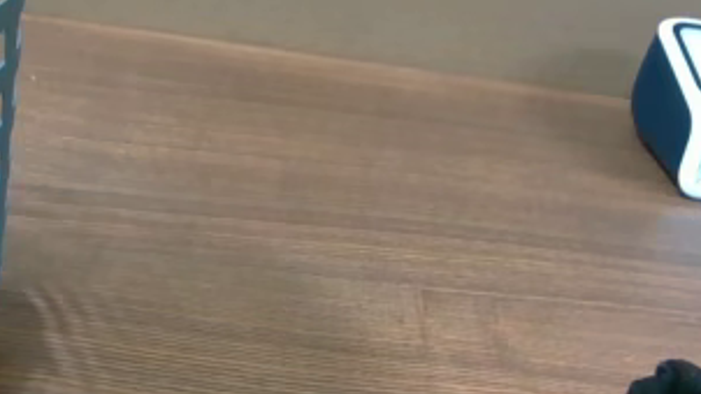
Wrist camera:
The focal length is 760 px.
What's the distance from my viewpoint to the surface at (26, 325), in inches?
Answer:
12.8 in
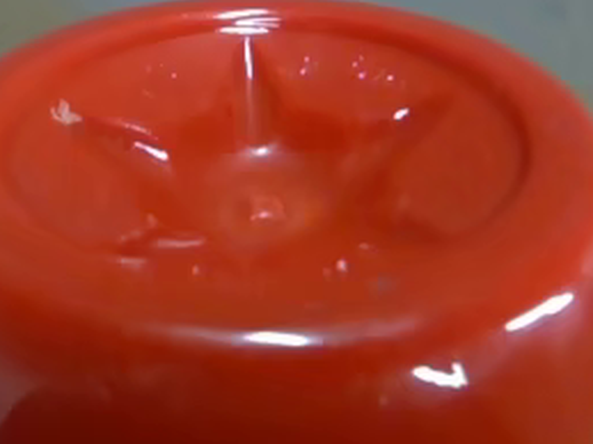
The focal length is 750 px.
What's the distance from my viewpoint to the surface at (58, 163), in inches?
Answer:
4.1 in
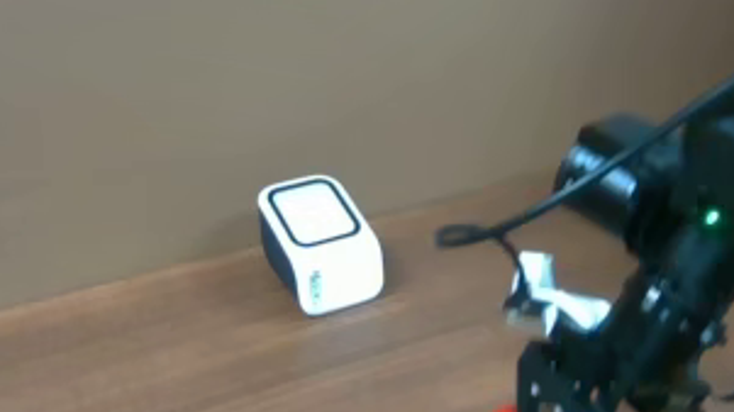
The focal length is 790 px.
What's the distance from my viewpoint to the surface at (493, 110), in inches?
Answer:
36.6 in
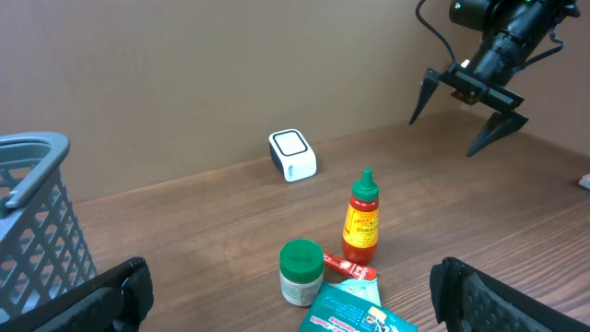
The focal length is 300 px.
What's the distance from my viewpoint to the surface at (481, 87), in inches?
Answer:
15.1 in
